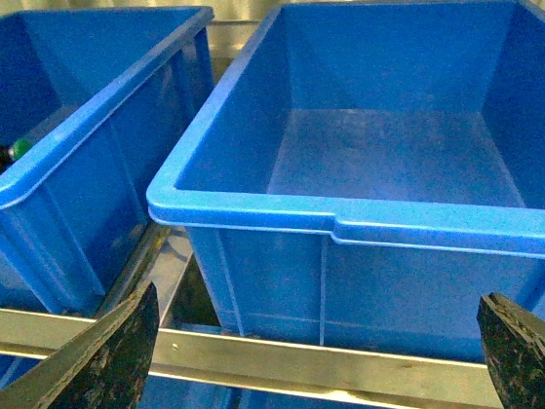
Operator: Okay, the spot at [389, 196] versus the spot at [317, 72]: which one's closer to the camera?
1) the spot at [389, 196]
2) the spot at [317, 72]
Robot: 1
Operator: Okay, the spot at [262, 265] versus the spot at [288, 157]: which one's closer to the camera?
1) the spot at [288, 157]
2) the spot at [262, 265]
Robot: 2
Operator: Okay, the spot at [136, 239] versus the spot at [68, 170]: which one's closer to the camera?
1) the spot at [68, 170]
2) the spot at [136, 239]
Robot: 1
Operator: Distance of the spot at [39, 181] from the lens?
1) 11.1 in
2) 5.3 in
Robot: 1
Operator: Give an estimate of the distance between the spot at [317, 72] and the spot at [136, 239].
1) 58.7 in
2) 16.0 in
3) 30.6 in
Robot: 2
